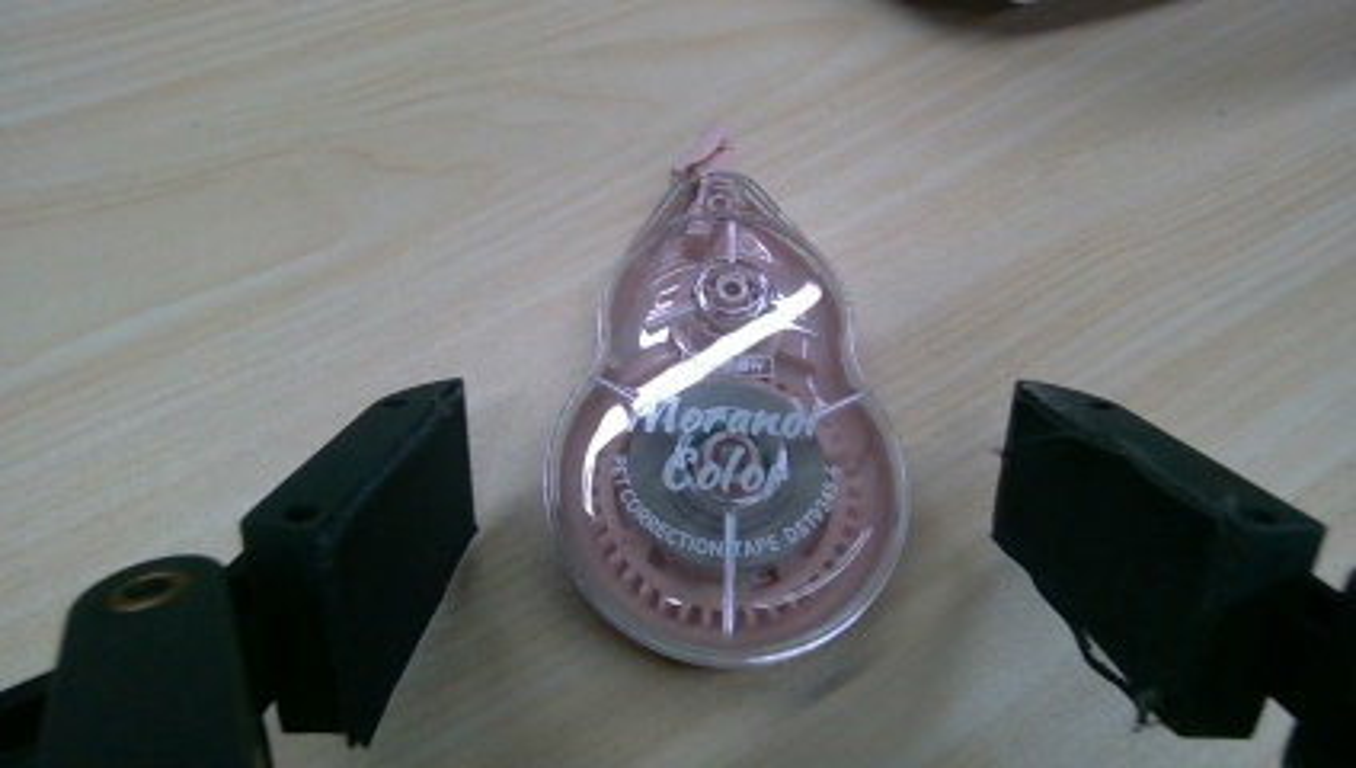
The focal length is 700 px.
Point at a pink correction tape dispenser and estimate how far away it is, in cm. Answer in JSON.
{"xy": [727, 494], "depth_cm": 9.7}
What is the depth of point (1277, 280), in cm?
13.6
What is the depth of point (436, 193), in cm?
13.9
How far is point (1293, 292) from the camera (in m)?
0.135
